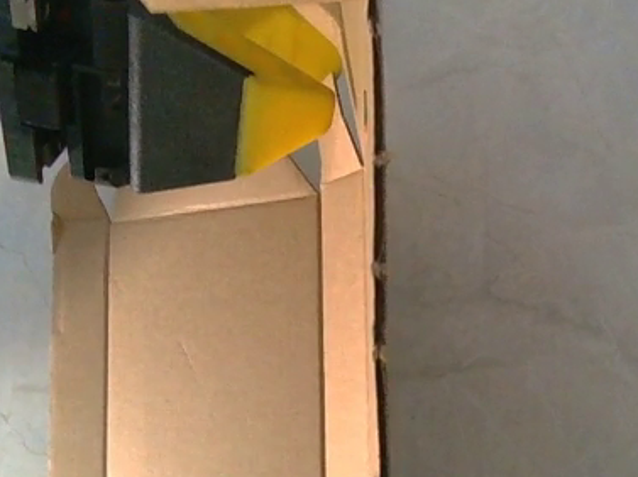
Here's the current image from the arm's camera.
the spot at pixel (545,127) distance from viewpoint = 29.3cm
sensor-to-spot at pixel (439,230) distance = 30.6cm
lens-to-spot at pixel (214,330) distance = 28.4cm
